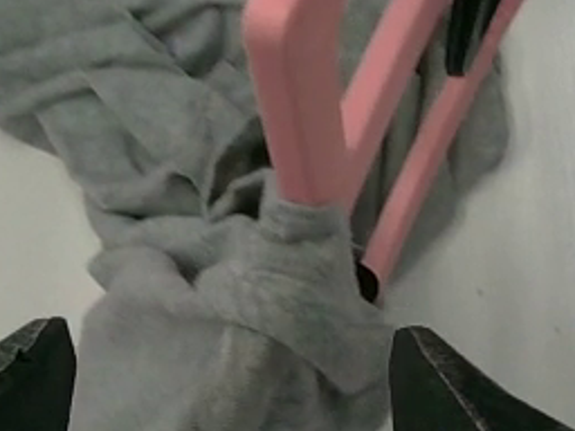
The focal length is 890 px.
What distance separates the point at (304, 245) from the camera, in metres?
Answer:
0.166 m
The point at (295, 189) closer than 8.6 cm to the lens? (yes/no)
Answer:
no
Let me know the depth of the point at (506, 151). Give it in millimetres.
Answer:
417 mm
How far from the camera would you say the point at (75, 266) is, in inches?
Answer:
18.0 in
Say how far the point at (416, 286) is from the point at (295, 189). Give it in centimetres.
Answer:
27.3 cm
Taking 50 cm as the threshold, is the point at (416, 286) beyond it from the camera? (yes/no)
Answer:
no
